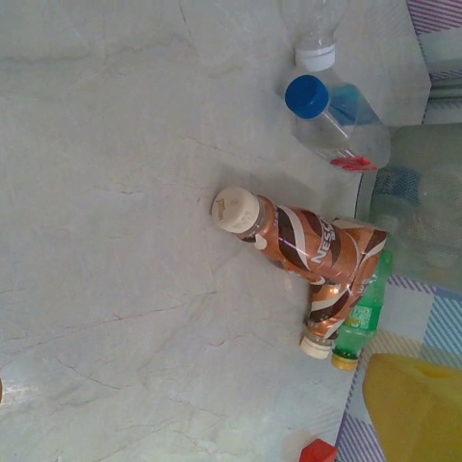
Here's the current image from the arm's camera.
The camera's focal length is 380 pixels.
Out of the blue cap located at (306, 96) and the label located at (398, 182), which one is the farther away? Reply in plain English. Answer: Depth comparison of the blue cap located at (306, 96) and the label located at (398, 182): the farther is the label.
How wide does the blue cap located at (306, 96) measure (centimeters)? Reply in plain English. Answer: The breadth of the blue cap located at (306, 96) is about 3.4 centimeters.
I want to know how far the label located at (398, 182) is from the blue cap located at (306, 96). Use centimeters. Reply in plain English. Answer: The label located at (398, 182) and the blue cap located at (306, 96) are 25.6 centimeters apart.
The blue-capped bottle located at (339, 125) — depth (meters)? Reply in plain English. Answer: The blue-capped bottle located at (339, 125) sits 0.316 meters from the camera.
